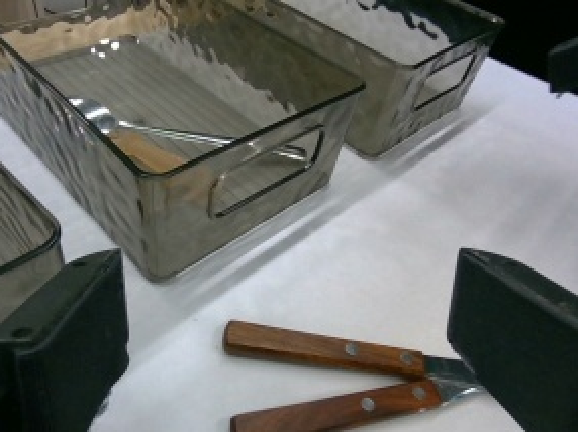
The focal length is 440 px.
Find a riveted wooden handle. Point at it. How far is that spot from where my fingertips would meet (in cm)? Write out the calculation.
Where the fingertips would meet: pixel (291, 271), depth ≈ 11.4 cm
Riveted wooden handle: pixel (271, 428), depth ≈ 18.5 cm
Ahead = object depth − fingertip depth = 18.5 − 11.4 = 7.1 cm
Right of the fingertips ≈ -0.2 cm
Down from the fingertips ≈ 7.1 cm
Total distance = √(ahead² + right² + down²) = √(7.1² + (-0.2)² + 7.1²) = 10.0 cm
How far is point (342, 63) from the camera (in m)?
0.31
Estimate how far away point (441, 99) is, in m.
0.36
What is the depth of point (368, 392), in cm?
20.1
